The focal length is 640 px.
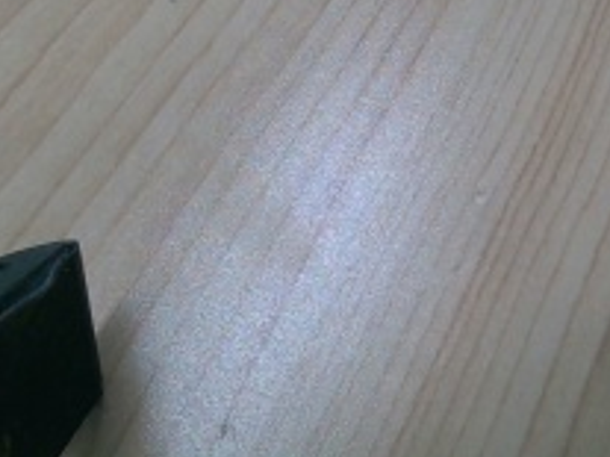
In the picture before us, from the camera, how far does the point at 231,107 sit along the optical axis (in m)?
0.12

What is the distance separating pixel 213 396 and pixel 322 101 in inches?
2.19

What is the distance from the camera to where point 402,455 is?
0.293ft

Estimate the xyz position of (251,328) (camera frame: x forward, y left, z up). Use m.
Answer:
(0.100, 0.008, -0.016)

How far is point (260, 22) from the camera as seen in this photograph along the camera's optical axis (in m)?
0.13

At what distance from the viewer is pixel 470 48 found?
12.2 cm

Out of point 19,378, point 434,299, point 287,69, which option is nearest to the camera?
point 19,378

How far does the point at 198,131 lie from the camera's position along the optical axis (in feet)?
0.38

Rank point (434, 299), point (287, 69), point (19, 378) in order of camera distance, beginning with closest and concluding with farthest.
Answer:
point (19, 378)
point (434, 299)
point (287, 69)

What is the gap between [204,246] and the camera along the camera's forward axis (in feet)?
0.35

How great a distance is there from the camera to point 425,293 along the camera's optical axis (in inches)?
3.94

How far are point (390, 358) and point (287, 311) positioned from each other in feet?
0.06

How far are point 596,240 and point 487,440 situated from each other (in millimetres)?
38

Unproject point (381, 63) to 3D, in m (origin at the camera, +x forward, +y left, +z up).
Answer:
(0.121, -0.015, 0.031)

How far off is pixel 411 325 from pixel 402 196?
2.3cm

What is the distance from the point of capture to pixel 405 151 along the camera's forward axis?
0.11 metres

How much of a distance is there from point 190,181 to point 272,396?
0.04m

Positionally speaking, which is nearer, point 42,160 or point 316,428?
point 316,428

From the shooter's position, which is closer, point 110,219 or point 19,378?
point 19,378

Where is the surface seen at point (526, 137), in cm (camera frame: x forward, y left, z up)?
(11.2, -3.9, 1.6)

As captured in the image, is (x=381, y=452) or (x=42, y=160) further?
(x=42, y=160)

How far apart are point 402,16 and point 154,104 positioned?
0.05 meters

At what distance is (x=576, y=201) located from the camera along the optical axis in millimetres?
105
